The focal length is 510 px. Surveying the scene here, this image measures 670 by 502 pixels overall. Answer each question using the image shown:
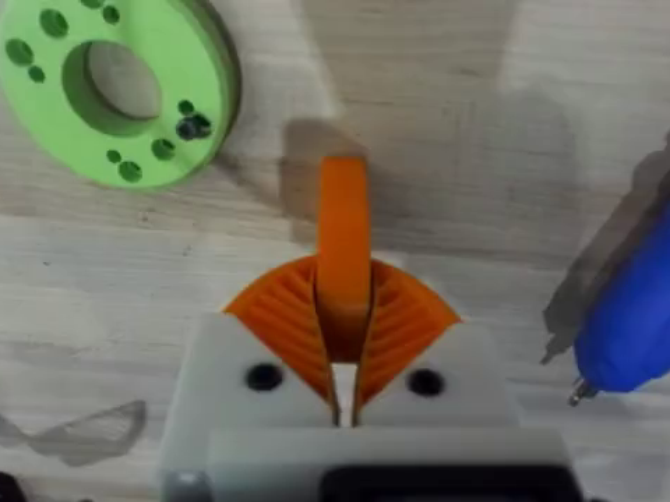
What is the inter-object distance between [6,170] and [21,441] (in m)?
0.229

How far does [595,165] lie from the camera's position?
0.227 metres

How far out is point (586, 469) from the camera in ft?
1.183

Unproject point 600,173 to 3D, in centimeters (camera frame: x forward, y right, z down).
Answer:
(23.0, 12.0, -3.5)

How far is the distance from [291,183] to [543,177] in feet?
0.379

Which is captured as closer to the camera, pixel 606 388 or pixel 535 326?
pixel 606 388

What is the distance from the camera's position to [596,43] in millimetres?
198

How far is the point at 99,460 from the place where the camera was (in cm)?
38.0

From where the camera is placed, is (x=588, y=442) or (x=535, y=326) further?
(x=588, y=442)

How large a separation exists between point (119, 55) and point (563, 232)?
8.46 inches

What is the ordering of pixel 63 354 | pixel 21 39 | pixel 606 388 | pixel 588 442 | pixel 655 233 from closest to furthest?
pixel 21 39 < pixel 655 233 < pixel 606 388 < pixel 63 354 < pixel 588 442

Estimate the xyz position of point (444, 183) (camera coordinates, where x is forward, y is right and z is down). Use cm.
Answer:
(23.5, 5.1, -3.1)

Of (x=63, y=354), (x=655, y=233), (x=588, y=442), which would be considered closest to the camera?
(x=655, y=233)

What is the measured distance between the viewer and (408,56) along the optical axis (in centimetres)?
20.3

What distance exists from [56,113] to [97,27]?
0.041 meters

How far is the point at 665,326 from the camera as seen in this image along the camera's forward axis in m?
0.224

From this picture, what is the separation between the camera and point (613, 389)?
25.6 centimetres

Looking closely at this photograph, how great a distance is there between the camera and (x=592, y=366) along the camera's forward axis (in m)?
0.252

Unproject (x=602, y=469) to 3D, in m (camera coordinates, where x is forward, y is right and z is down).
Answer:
(0.361, 0.187, 0.153)

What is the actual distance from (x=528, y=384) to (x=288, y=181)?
0.195 meters

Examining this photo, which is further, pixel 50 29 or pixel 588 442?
pixel 588 442

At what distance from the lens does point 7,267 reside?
0.900 ft

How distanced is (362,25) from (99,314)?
21.3 centimetres
